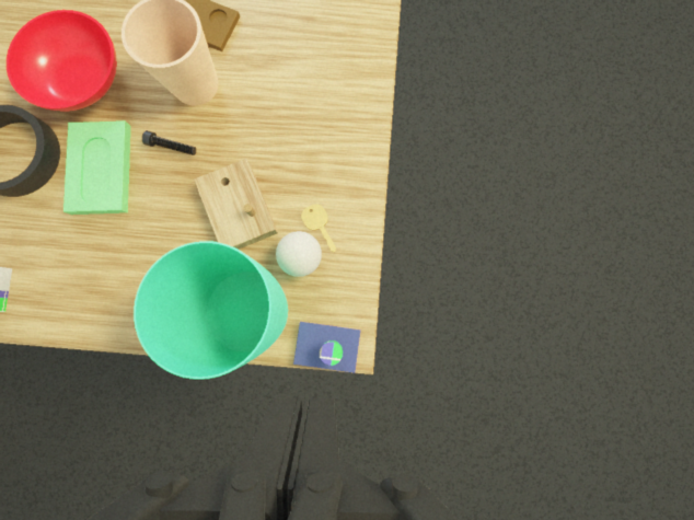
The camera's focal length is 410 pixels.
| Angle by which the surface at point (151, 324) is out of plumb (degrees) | 1 |
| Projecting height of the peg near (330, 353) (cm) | 2.4 |
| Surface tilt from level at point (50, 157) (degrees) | 90 |
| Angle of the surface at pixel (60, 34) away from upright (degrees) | 40 |
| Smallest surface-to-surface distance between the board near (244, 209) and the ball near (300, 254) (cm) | 1.3 |
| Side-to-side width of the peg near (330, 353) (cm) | 2.1 |
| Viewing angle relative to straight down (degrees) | 8 |
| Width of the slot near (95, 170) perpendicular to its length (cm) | 3.0 |
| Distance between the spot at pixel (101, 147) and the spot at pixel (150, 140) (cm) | 5.3 |
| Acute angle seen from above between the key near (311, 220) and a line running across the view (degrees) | 60 |
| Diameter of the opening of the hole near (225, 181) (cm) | 0.9 |
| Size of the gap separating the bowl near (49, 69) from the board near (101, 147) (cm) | 1.2 |
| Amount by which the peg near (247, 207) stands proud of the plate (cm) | 1.9 |
